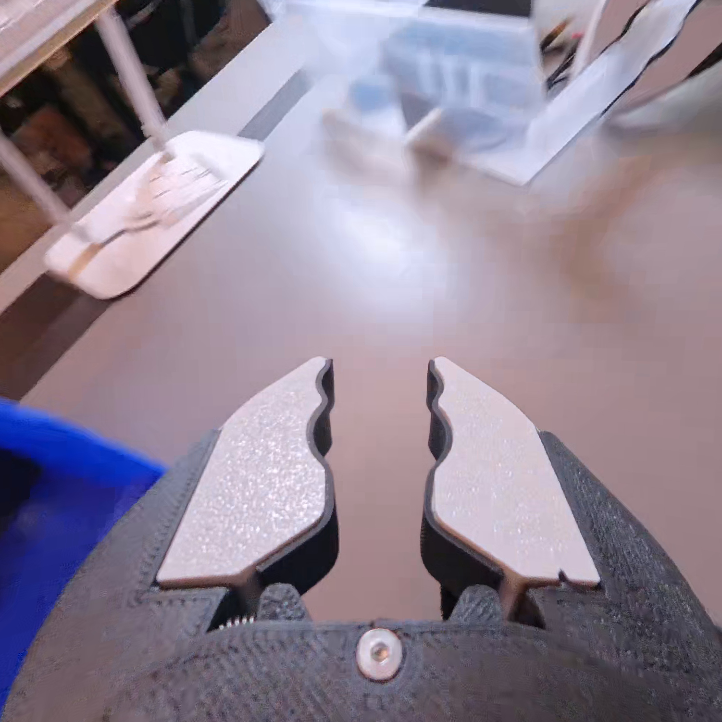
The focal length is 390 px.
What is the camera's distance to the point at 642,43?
27.8 centimetres

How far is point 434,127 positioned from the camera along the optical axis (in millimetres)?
335

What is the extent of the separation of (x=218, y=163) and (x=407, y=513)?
0.426 m

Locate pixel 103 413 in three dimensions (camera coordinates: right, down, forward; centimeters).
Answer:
(-19.8, 4.2, 31.0)

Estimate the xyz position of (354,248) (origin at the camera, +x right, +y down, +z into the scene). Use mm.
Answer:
(-4, -90, 323)

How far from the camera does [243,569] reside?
6.2 cm

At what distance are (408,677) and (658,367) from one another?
225mm

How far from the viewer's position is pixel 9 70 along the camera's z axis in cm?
29.1

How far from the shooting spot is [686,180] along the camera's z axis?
25.9 centimetres

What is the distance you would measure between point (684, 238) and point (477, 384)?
0.228 meters

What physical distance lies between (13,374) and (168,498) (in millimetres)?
402

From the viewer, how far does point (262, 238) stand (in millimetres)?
365

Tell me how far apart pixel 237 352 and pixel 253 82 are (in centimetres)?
43.0

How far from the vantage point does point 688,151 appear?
0.889 ft

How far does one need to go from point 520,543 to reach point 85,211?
1.935ft

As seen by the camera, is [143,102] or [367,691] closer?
[367,691]

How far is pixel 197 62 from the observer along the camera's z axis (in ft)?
7.894

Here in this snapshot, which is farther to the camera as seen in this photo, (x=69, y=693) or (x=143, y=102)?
(x=143, y=102)

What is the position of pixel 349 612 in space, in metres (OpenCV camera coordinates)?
(-0.005, 0.127, 0.185)

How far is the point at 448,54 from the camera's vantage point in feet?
0.847
